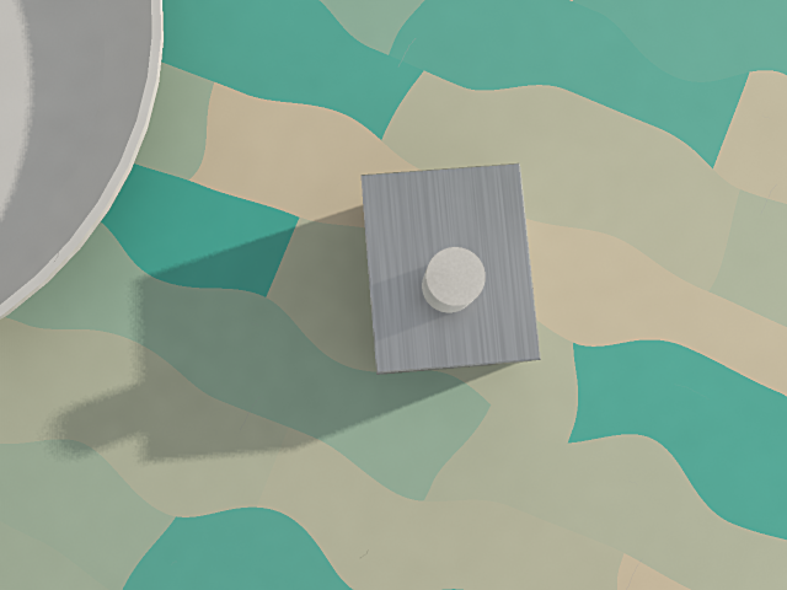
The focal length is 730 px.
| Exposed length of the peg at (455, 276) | 2.2 centimetres |
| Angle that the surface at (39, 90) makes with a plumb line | 90 deg |
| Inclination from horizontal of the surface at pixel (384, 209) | 0 deg |
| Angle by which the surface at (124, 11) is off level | 30 deg |
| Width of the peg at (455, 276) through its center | 1.8 centimetres |
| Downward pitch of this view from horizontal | 83 deg |
